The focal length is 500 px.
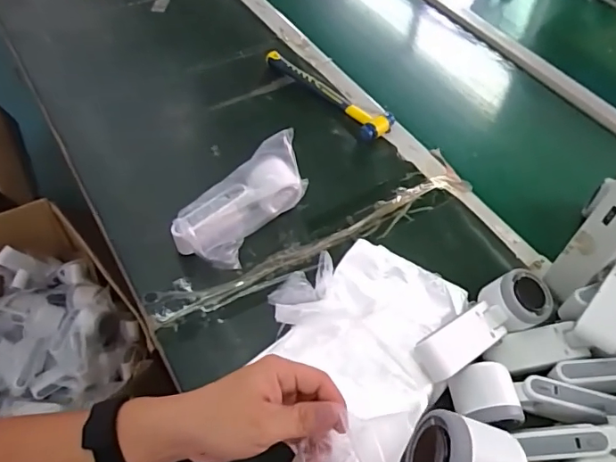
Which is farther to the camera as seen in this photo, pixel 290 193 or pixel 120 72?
pixel 120 72

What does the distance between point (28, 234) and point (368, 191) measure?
75.4cm

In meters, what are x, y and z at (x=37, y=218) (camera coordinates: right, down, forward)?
(-0.556, -0.027, 1.041)

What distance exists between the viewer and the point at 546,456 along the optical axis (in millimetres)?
420

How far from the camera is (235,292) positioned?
559mm

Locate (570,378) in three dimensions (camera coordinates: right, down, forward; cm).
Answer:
(25.1, 14.1, 47.0)

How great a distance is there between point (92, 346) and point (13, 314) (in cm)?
20.1

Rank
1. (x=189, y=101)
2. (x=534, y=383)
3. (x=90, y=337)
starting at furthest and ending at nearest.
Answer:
(x=90, y=337)
(x=189, y=101)
(x=534, y=383)

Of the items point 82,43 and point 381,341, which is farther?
point 82,43

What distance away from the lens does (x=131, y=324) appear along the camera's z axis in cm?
96.4

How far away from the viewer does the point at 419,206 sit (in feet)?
2.106

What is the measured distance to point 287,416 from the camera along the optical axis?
358 millimetres

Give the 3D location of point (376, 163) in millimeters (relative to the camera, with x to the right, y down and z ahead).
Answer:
(96, -94, 698)

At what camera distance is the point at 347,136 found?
2.389 feet

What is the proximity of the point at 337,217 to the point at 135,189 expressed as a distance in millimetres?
351

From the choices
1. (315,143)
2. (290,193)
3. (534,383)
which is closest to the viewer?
(534,383)

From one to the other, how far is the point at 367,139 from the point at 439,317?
0.314 meters

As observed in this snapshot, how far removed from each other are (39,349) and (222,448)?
0.698 metres

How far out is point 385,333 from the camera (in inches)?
19.22

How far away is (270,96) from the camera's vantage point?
78.7cm

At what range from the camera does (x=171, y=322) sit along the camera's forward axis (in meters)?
0.533

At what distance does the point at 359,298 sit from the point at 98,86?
0.572 metres

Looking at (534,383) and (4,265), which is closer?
(534,383)
